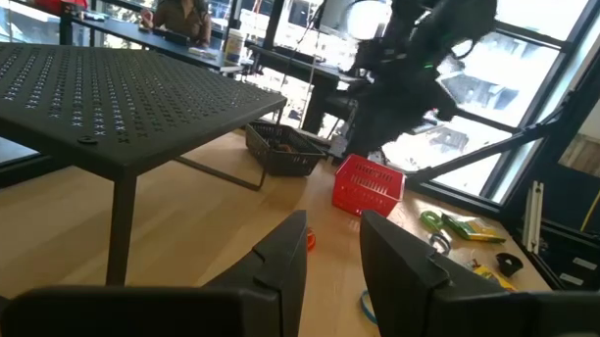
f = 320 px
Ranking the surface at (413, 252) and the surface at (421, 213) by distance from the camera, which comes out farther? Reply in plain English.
The surface at (421, 213).
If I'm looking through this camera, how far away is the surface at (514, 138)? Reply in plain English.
The camera is 66.0cm from the surface at (514, 138).
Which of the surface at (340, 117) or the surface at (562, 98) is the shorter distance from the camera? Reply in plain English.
That would be the surface at (562, 98).
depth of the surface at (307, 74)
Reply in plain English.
127.4cm.
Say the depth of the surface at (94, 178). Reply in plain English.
Its depth is about 41.6cm.
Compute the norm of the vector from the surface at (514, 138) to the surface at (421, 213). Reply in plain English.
That's roughly 26.2cm.
